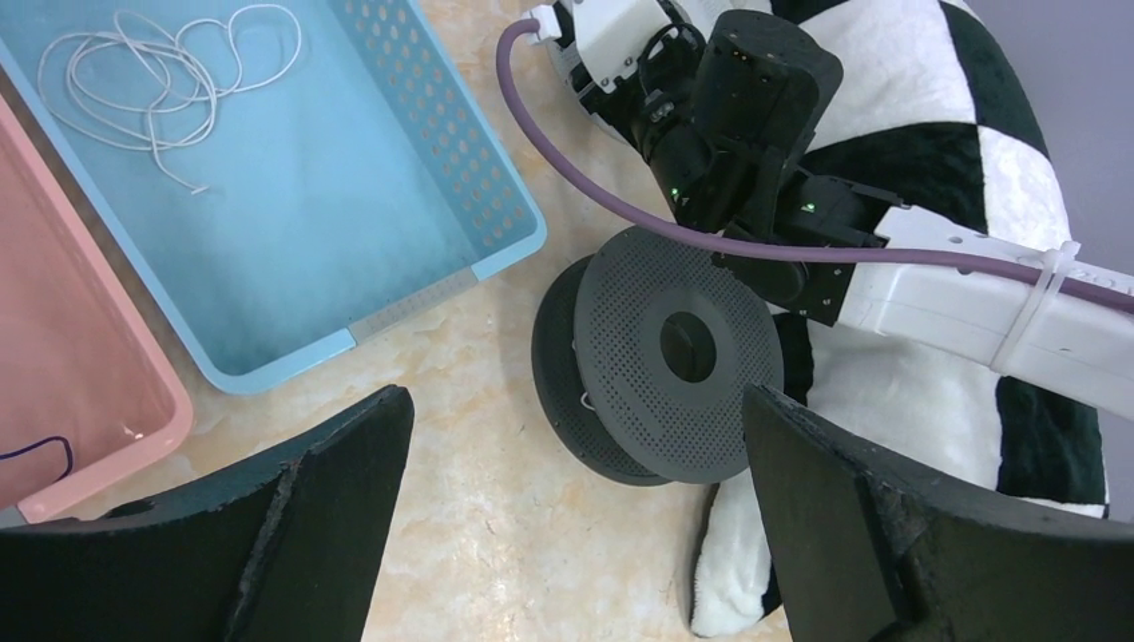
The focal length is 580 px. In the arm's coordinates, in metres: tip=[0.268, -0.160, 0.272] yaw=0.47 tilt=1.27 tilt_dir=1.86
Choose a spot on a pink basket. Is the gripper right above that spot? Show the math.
Pink basket: pixel (92, 391)
Where the gripper would land: (368, 477)
Gap right in the image ≈ -0.145 m
Gap up in the image ≈ 0.034 m
Image right, in the arm's axes = (cos(yaw), sin(yaw)) = (cos(0.47), sin(0.47)) = (0.892, 0.453)
Image up, in the arm's axes = (-sin(yaw), cos(yaw)) = (-0.453, 0.892)
Move = gap right · image right + gap up · image up = -0.145 · (0.892, 0.453) + 0.034 · (-0.453, 0.892) = (-0.145, -0.035) m
Goal = tip + move = (0.268, -0.160) + (-0.145, -0.035) = (0.123, -0.195) m
Length of the move = √((-0.145)² + (-0.035)²) = 0.149 m
Lined up (within 0.02 m)? 0.149 ≥ 0.02, so no
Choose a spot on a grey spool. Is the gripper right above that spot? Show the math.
Grey spool: pixel (674, 328)
Where the gripper would land: (368, 477)
Gap right in the image ≈ 0.208 m
Gap up in the image ≈ 0.120 m
Image right, in the arm's axes = (cos(yaw), sin(yaw)) = (cos(0.47), sin(0.47)) = (0.892, 0.453)
Image up, in the arm's axes = (-sin(yaw), cos(yaw)) = (-0.453, 0.892)
Move = gap right · image right + gap up · image up = 0.208 · (0.892, 0.453) + 0.120 · (-0.453, 0.892) = (0.131, 0.201) m
Goal = tip + move = (0.268, -0.160) + (0.131, 0.201) = (0.399, 0.041) m
Length of the move = √(0.131² + 0.201²) = 0.240 m
Lined up (within 0.02 m)? 0.240 ≥ 0.02, so no
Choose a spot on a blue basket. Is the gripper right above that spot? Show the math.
Blue basket: pixel (364, 213)
Where the gripper would land: (368, 477)
Gap right in the image ≈ -0.027 m
Gap up in the image ≈ 0.174 m
Image right, in the arm's axes = (cos(yaw), sin(yaw)) = (cos(0.47), sin(0.47)) = (0.892, 0.453)
Image up, in the arm's axes = (-sin(yaw), cos(yaw)) = (-0.453, 0.892)
Move = gap right · image right + gap up · image up = -0.027 · (0.892, 0.453) + 0.174 · (-0.453, 0.892) = (-0.103, 0.143) m
Goal = tip + move = (0.268, -0.160) + (-0.103, 0.143) = (0.165, -0.017) m
Length of the move = √((-0.103)² + 0.143²) = 0.176 m
Lined up (within 0.02 m)? 0.176 ≥ 0.02, so no
